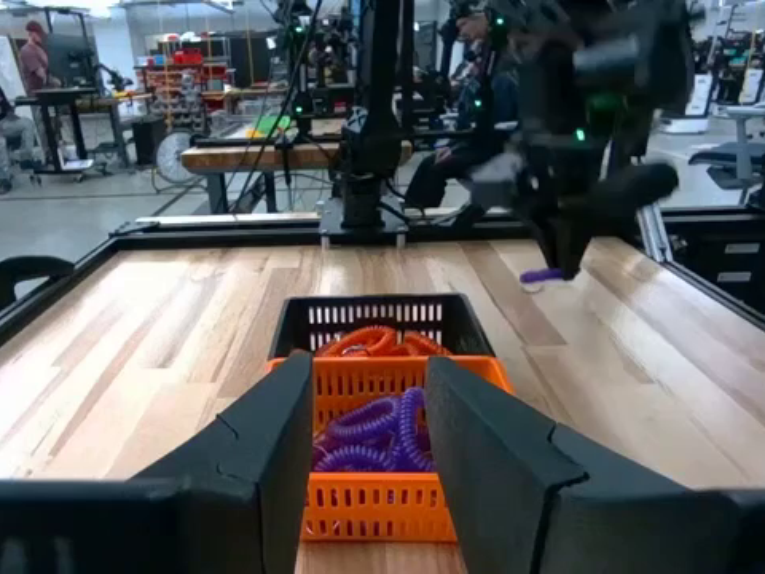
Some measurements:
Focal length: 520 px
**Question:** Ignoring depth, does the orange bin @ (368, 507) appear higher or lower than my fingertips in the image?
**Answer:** The orange bin @ (368, 507) is lower in the image.

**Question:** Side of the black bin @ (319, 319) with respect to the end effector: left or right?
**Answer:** It's left for the black bin @ (319, 319).

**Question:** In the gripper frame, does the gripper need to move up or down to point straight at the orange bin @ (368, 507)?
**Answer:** You'd move down.

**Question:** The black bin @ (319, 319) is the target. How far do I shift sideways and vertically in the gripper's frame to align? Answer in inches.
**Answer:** It's 0.9 in to the left and 5.0 in down in the gripper's frame.

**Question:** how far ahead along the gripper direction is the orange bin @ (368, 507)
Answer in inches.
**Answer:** 4.6 in.

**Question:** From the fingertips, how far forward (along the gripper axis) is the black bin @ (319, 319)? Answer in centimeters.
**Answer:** That'd be 33.1 cm.

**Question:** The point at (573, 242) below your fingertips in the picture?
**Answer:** No.

